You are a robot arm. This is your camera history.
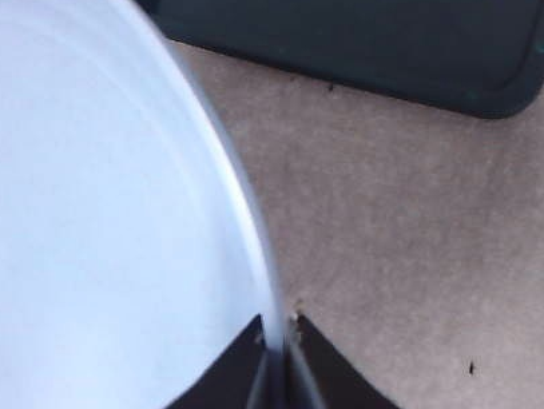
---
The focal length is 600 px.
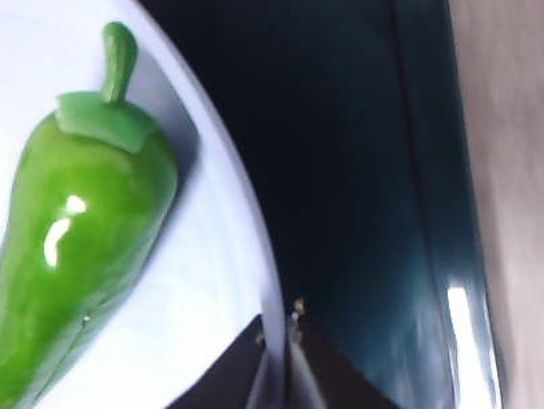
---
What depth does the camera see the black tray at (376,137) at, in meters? The black tray at (376,137) lies at roughly 0.158 metres from the camera.
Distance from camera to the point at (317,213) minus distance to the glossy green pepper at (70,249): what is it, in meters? Seen from the camera, the point at (317,213) lies further off than the glossy green pepper at (70,249) by about 0.035 metres.
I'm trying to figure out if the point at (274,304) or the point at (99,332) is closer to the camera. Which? The nearer to the camera, of the point at (274,304) and the point at (99,332), is the point at (274,304).
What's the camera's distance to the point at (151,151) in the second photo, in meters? Measured from the camera, the point at (151,151) in the second photo is 0.136 metres away.
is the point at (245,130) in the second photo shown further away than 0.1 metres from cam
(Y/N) Y
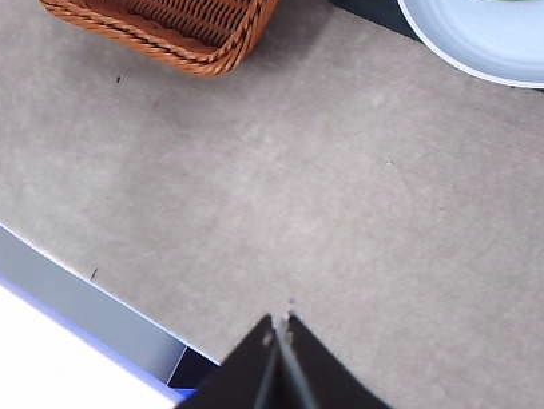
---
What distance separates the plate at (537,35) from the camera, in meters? The plate at (537,35) has a depth from the camera of 0.381 metres.
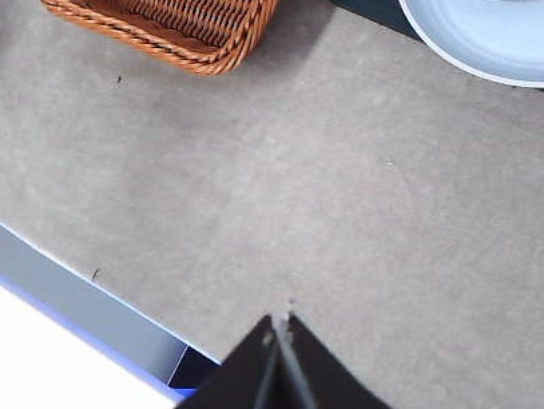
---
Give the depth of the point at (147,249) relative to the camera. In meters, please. The point at (147,249) sits 0.453 metres from the camera.
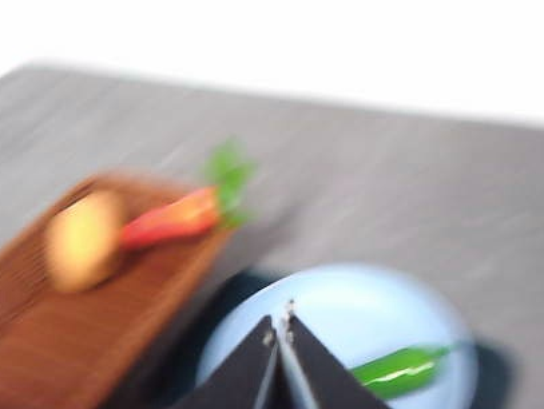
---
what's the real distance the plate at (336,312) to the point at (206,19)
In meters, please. The vector from the plate at (336,312) to the point at (206,19) has a length of 0.504 metres.
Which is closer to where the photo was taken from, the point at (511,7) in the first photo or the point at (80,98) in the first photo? In the depth comparison of the point at (511,7) in the first photo and the point at (80,98) in the first photo, the closer one is the point at (80,98) in the first photo.
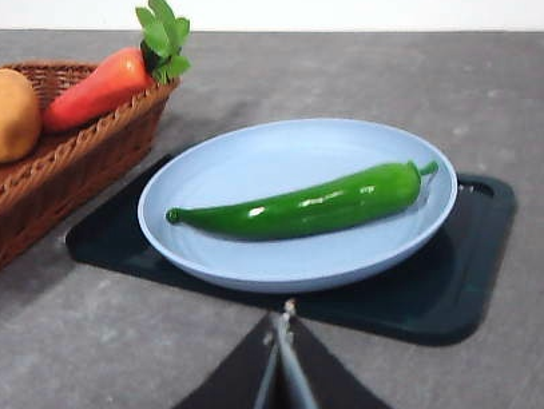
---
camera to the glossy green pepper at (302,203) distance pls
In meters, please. From the viewpoint of this photo, the glossy green pepper at (302,203) is 0.359 metres away.
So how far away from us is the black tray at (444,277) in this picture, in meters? The black tray at (444,277) appears at a camera distance of 0.329 metres.
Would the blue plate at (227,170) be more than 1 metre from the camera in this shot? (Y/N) N
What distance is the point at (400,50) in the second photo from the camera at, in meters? From the lens, the point at (400,50) in the second photo is about 0.151 metres away.
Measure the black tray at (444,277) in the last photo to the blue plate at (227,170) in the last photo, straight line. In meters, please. The distance of the black tray at (444,277) in the last photo from the blue plate at (227,170) in the last photo is about 0.185 metres.
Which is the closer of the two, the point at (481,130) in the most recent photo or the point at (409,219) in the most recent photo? In the comparison between the point at (481,130) in the most recent photo and the point at (409,219) in the most recent photo, the closer to the camera is the point at (409,219) in the most recent photo.
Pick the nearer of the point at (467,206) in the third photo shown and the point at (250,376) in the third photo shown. Of the point at (467,206) in the third photo shown and the point at (250,376) in the third photo shown, the shallower in depth is the point at (250,376) in the third photo shown.
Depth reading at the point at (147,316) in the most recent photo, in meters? The camera sees the point at (147,316) in the most recent photo at a depth of 0.336 metres.
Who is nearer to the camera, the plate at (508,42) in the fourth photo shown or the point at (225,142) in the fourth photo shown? The nearer to the camera, of the plate at (508,42) in the fourth photo shown and the point at (225,142) in the fourth photo shown, is the plate at (508,42) in the fourth photo shown.
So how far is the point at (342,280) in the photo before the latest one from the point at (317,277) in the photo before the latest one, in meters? The point at (342,280) in the photo before the latest one and the point at (317,277) in the photo before the latest one sit about 0.023 metres from each other.
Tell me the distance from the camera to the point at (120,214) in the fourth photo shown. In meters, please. From the lens, the point at (120,214) in the fourth photo shown is about 0.467 metres away.
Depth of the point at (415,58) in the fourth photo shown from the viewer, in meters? The point at (415,58) in the fourth photo shown is at a depth of 0.412 metres.
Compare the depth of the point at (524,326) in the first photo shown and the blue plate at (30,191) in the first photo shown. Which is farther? Seen from the camera, of the point at (524,326) in the first photo shown and the blue plate at (30,191) in the first photo shown the further one is the point at (524,326) in the first photo shown.
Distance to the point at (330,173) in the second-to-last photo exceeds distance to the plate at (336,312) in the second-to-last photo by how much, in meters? Along the depth axis, the point at (330,173) in the second-to-last photo lies beyond the plate at (336,312) in the second-to-last photo by 0.178 metres.
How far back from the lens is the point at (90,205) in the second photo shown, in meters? The point at (90,205) in the second photo shown is at a depth of 0.131 metres.
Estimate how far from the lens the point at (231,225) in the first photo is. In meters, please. Judging by eye, the point at (231,225) in the first photo is 0.140 metres from the camera.
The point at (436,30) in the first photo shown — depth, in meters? From where the picture was taken, the point at (436,30) in the first photo shown is about 0.324 metres away.
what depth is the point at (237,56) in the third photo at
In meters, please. Along the camera's viewing axis, the point at (237,56) in the third photo is 0.388 metres out.
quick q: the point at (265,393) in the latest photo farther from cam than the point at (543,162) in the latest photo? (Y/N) N
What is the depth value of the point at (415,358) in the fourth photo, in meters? The photo places the point at (415,358) in the fourth photo at a depth of 0.373 metres.
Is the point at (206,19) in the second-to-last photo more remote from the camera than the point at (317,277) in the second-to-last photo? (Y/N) Y
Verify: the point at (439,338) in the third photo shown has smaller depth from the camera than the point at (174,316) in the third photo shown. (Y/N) Y
